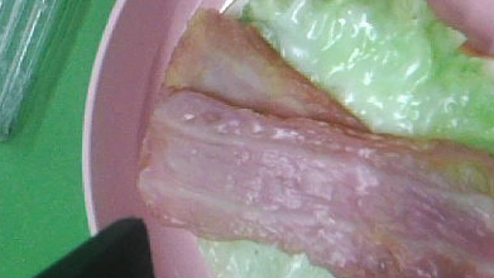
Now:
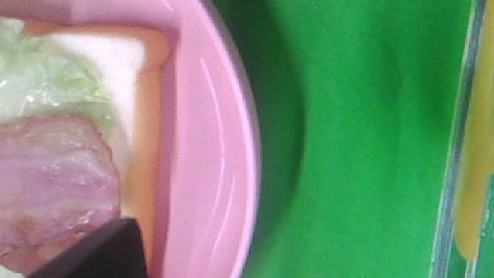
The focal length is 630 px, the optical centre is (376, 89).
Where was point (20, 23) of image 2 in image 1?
[463, 38]
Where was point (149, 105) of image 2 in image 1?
out of view
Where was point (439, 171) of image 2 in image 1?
out of view
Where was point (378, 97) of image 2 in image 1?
out of view
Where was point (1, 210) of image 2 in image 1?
[370, 227]
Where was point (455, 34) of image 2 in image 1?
out of view
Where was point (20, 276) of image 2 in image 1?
out of view
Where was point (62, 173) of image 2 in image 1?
[454, 213]
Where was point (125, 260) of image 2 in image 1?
on the gripper
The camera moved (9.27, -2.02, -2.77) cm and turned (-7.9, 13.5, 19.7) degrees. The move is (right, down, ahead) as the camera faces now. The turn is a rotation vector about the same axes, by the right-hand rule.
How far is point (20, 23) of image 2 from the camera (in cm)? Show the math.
In image 1: (463, 38)
Lens distortion: small
With the camera's turn undone = (463, 38) rotated by (7.9, -13.5, -19.7) degrees = (279, -51)
Disparity in x = 279 - 20 = 259 px
Pixels from centre = 279 - 376 = -97 px
Depth = (focal length * move right - pixels from centre * move ahead) / disparity = (630 * 9.27 - (-97) * (-2.77)) / 259 = (5840.1 - 268.69) / 259 = 5571.41 / 259 = 21.5 cm
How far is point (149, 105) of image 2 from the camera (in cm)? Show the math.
In image 1: out of view, so can't triangulate
Estimated depth: about 22.7 cm
